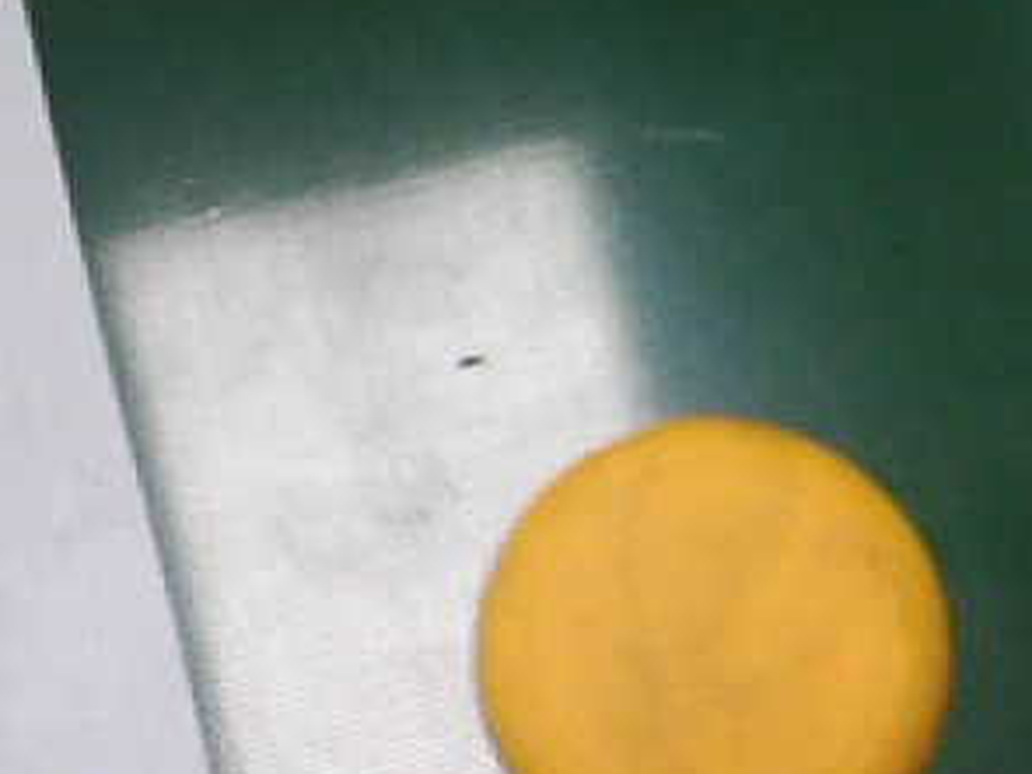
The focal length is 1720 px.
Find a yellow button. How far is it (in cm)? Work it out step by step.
Location: (718, 642)
Edge pixels: (481, 656), (949, 656)
Size in pixels = 949 - 481 = 468 px
Physical size ~ 3.5 cm
Distance = focal length * physical size / size in pixels = 1720 * 3.5 / 468 = 12.9 cm
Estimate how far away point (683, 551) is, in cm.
12.8
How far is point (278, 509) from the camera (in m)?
0.213
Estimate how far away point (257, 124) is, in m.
0.223
